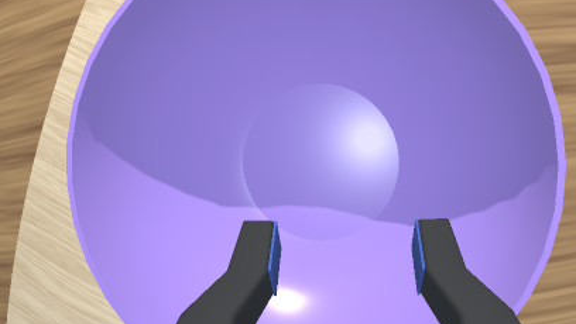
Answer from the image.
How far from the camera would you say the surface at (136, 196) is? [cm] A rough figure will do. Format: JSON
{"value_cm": 21}
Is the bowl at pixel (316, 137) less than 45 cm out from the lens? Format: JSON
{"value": true}
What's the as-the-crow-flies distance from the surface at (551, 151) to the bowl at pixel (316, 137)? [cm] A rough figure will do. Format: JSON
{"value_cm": 11}
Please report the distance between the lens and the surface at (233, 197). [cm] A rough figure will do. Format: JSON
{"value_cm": 23}
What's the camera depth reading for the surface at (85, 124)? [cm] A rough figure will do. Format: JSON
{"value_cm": 18}
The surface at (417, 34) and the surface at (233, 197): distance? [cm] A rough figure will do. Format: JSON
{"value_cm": 12}
